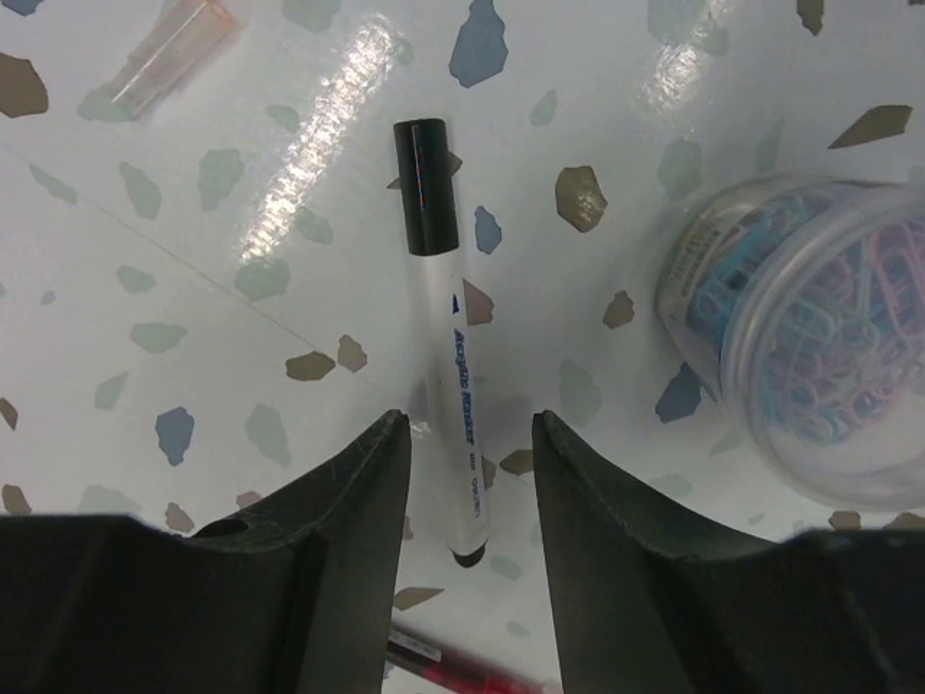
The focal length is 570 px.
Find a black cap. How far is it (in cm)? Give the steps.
Position in the image: (422, 148)
Endpoints: (418, 120), (435, 253)
Size in the image = √((435 - 418)² + (253 - 120)²) = 134 px
Real size ≈ 3.0 cm
Distance = focal length × real size / size in the image = 570 × 3.0 / 134 = 12.8 cm
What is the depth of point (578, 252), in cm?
14.4
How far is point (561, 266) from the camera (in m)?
0.145
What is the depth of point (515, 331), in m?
0.152
